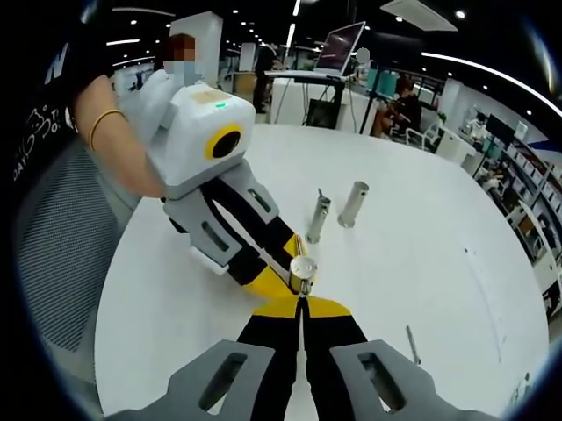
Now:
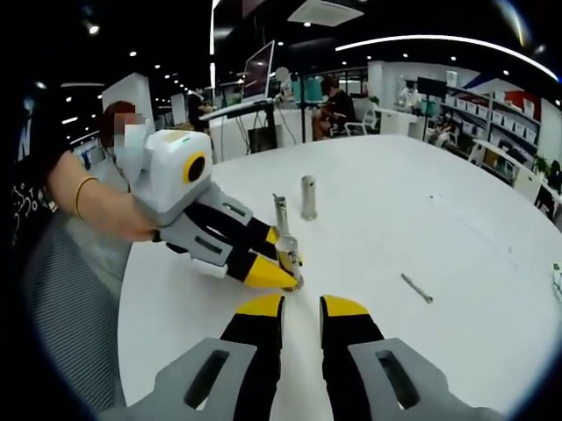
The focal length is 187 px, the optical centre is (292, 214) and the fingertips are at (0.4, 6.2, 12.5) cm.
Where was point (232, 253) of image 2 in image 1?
[238, 254]
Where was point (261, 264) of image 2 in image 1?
[267, 276]
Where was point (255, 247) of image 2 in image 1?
[268, 250]
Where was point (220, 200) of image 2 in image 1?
[247, 184]
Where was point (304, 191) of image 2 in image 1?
[352, 196]
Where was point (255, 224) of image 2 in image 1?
[278, 225]
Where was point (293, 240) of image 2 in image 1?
[313, 266]
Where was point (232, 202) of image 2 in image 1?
[260, 190]
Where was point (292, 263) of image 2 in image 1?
[302, 288]
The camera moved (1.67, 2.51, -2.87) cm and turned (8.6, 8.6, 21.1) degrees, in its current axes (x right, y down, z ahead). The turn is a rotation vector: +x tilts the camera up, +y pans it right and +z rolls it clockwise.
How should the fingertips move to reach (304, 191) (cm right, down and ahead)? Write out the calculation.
In image 1: (352, 196)
Lens distortion: small
Corrected for the turn = (352, 196) rotated by (-8.6, -8.6, -21.1) degrees = (317, 209)
Disparity in y = 209 - 191 = 18 px
Pixels from centre = 209 - 214 = -5 px
Depth = (focal length * move down - pixels from centre * move ahead) / disparity = (187 * 2.51 - (-5) * (-2.87)) / 18 = (469.37 - 14.35) / 18 = 455.02 / 18 = 25.3 cm
Right of the camera = (x - centre x) * depth / focal length = (304 - 292) * 25.3 / 187 = 1.6 cm
Down from the camera = (y - centre y) * depth / focal length = (191 - 214) * 25.3 / 187 = -3.1 cm
From the fingertips = (right, down, depth) - fingertips = (1.6, -3.1, 25.3) - (0.4, 6.2, 12.5) = (1.2, -9.3, 12.8) cm
Between the fingers? no
